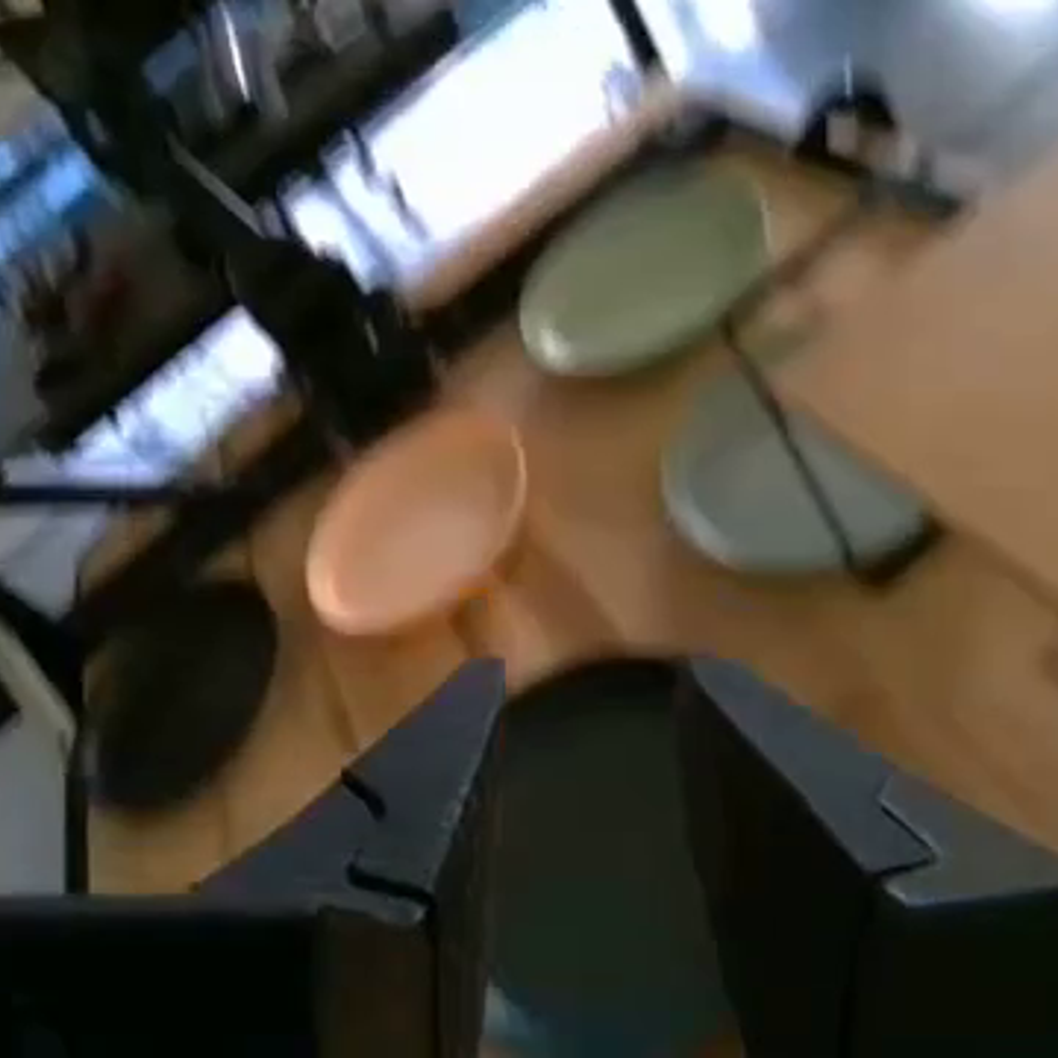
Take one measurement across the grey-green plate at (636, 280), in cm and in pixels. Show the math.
Real size ≈ 19.7 cm
Edges: (529, 348), (761, 198)
Apparent size = sqrt((761 - 529)^2 + (348 - 198)^2) = 276 px
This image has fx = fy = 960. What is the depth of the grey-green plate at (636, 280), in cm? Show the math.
Depth = focal length * real size / apparent size = 960 * 19.7 / 276 = 68.5 cm
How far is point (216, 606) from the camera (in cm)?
75.9
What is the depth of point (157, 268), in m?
1.15
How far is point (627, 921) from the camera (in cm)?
43.4
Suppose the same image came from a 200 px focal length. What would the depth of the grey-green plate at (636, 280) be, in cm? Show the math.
Depth = focal length * real size / apparent size = 200 * 19.7 / 276 = 14.3 cm
